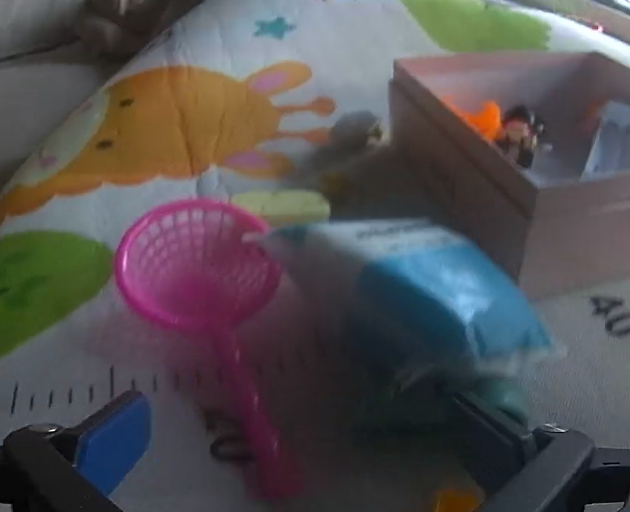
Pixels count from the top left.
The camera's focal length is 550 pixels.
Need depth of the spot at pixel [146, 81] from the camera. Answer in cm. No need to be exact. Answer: 51
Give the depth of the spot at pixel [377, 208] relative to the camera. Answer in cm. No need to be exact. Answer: 35
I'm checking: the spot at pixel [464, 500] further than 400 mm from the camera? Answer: No.
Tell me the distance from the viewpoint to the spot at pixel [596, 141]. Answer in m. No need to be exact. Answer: 0.35
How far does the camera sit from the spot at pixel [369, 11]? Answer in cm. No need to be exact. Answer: 57
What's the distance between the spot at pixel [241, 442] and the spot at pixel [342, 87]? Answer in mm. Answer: 371
